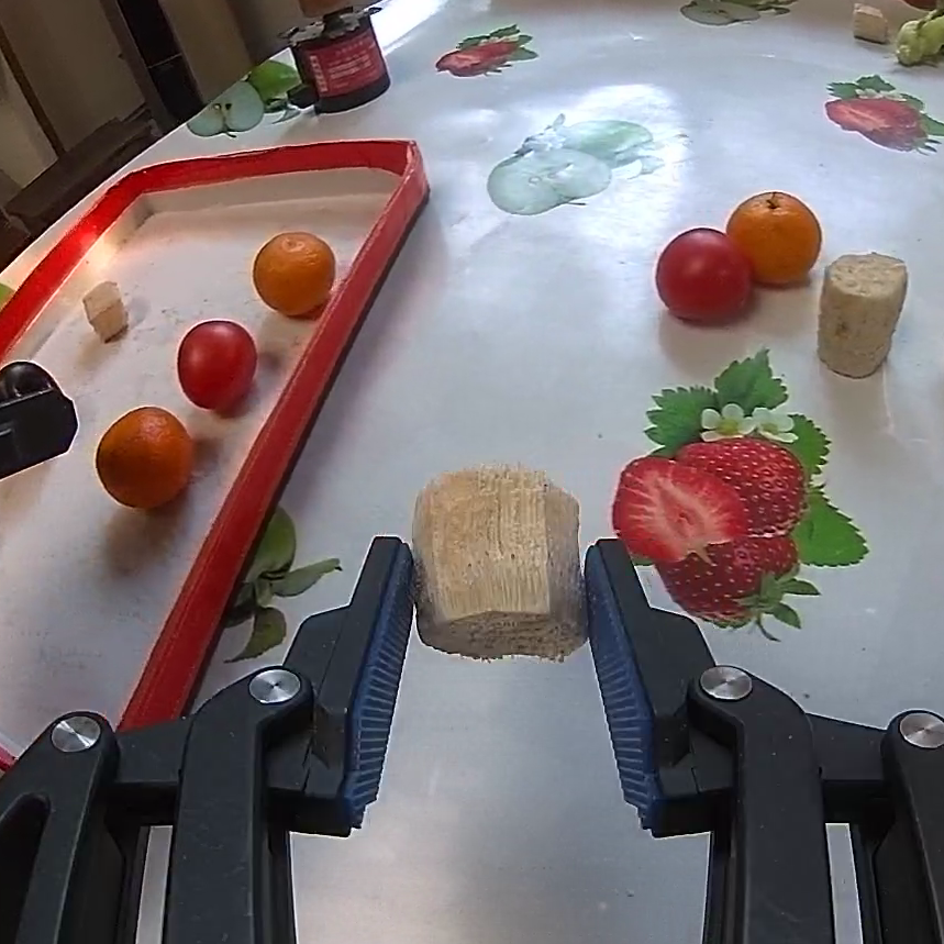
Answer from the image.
Prompt: If the orange at pixel x=772, y=229 drifted to the right in the image and the beige cut block at pixel x=497, y=536 didn't move, would the two get closer horizontally?
Response: no

Prompt: Suppose someone rolled the beige cut block at pixel x=497, y=536 directly at the tomato at pixel x=704, y=268. Would it head toward the right or left of the photo?
Response: right

Prompt: Measuring sideways from the tomato at pixel x=704, y=268, which edge of the frame, left or right, could a ruler reach in the shortest distance?
Response: right

Prompt: Which direction, right or left, would a camera pan that heads toward the tray at pixel x=76, y=611?
Response: left

Prompt: Sorting the image centre and the orange at pixel x=772, y=229 by x ascending, which comes first, the centre or the object?
Response: the centre

